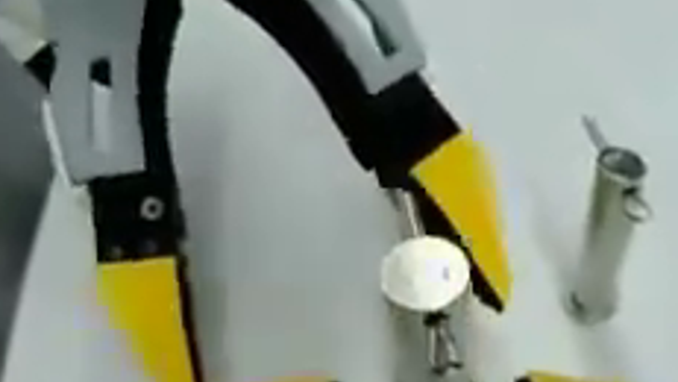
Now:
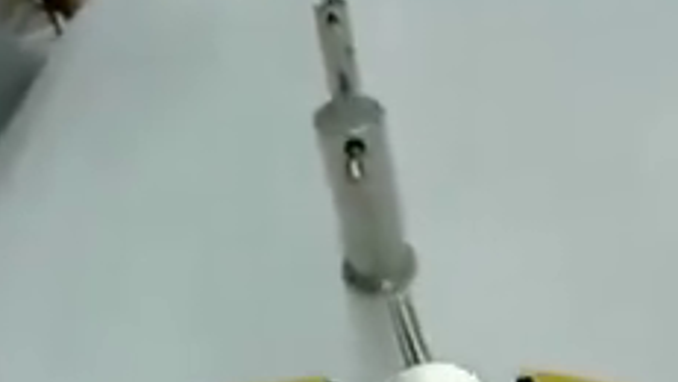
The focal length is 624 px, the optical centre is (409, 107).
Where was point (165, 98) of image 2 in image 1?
[275, 206]
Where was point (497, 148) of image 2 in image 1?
out of view
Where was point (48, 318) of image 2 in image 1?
out of view
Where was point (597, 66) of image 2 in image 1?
out of view
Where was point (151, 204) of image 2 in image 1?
out of view
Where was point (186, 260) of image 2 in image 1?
out of view
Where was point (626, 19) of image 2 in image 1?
out of view
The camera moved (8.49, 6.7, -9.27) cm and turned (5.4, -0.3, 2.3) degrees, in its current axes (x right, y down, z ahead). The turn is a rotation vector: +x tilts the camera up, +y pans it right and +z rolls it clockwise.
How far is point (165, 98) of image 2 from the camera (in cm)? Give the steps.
Match in image 1: (275, 206)
Lens distortion: too large to triangulate
Estimated depth ≈ 32.3 cm
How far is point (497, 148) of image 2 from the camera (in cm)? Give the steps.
Match in image 1: out of view, so can't triangulate
Estimated depth ≈ 25.7 cm
